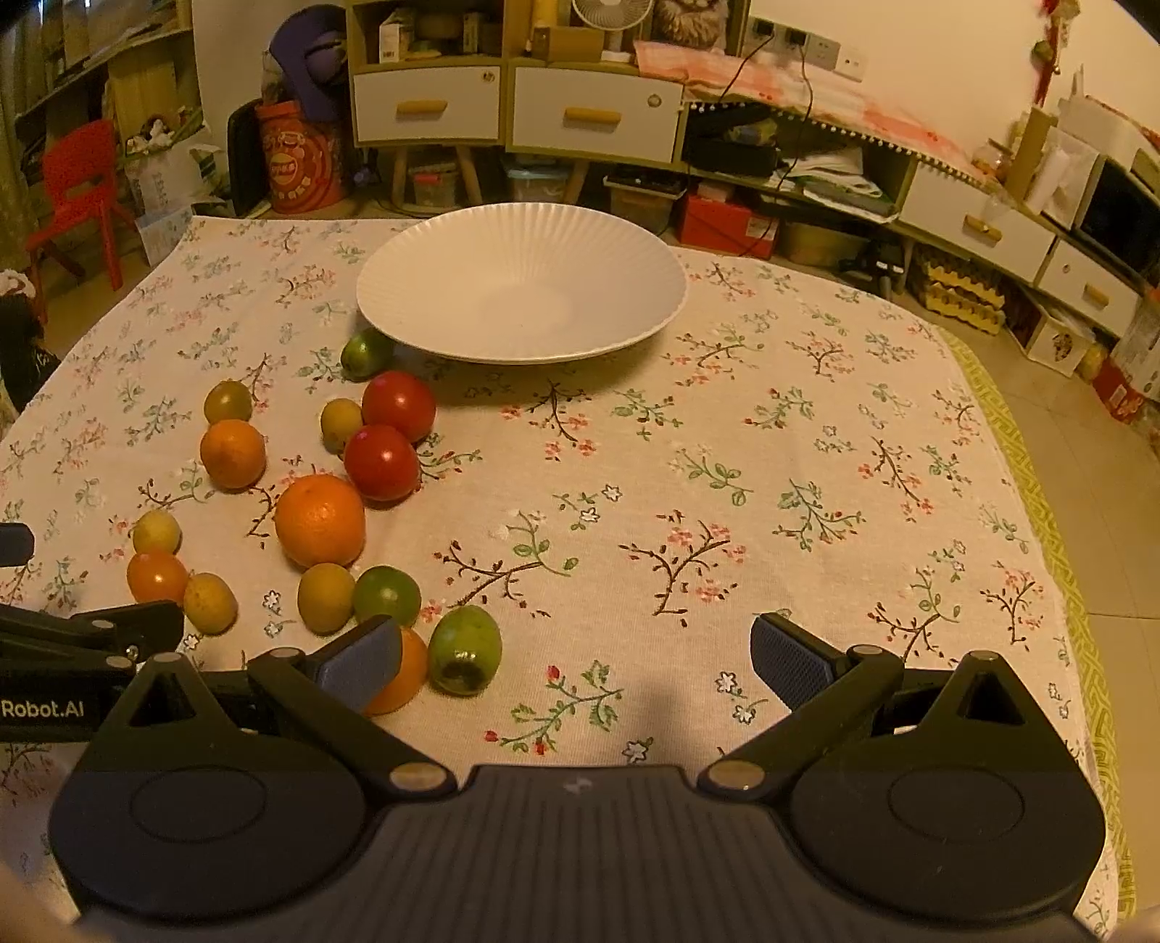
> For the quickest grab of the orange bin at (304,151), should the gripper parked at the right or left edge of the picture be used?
Left.
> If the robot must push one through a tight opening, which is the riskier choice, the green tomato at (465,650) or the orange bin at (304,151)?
The orange bin.
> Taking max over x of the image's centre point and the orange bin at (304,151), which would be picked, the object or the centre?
The centre.
